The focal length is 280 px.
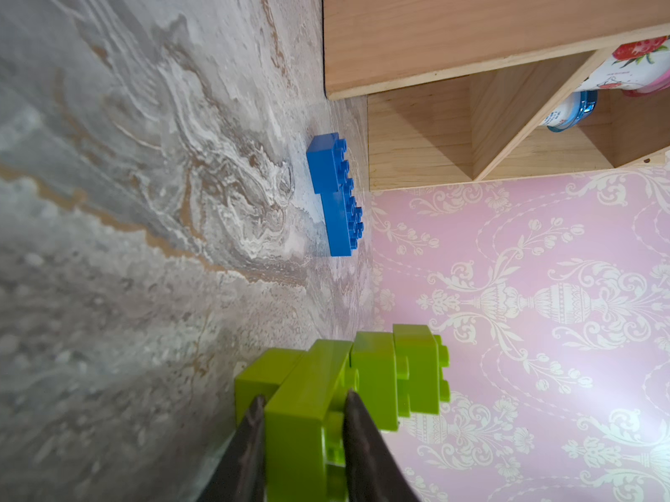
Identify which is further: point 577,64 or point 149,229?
point 577,64

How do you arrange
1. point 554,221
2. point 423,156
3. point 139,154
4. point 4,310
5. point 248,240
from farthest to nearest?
1. point 554,221
2. point 423,156
3. point 248,240
4. point 139,154
5. point 4,310

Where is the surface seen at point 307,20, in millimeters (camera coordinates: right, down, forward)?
(-22, -163, 209)

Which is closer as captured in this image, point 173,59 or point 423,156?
point 173,59

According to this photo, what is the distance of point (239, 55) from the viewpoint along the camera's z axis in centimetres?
11.4

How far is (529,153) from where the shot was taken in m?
0.56

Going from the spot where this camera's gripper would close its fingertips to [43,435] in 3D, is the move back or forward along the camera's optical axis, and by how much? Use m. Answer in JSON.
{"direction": "back", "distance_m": 0.050}

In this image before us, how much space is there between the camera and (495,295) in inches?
26.57

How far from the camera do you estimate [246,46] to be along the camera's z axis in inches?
4.70

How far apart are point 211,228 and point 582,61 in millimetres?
308

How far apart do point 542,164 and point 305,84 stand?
0.53 m

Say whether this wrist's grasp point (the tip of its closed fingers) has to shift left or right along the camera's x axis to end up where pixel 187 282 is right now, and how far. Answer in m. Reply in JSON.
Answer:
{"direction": "left", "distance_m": 0.035}

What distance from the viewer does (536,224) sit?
0.66 m

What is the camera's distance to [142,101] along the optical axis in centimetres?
6.7

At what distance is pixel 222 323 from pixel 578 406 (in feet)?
2.65

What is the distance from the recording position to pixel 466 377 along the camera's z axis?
0.69 m

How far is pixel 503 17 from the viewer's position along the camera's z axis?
0.22 metres

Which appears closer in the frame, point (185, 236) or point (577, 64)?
point (185, 236)

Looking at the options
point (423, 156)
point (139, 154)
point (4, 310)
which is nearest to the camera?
point (4, 310)

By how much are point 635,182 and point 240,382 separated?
0.82 m

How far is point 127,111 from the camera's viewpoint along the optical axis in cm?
6.3

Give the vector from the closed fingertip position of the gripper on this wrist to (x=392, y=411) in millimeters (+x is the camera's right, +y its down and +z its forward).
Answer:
(34, 16, 31)

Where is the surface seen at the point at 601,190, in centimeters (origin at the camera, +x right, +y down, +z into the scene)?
(53.4, -11.6, 62.9)

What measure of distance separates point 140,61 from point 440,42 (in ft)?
0.78

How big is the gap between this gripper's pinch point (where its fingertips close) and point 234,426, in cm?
3.3

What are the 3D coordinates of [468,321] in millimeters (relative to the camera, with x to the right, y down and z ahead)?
(301, 152, 687)

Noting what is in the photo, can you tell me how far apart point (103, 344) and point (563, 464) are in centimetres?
88.0
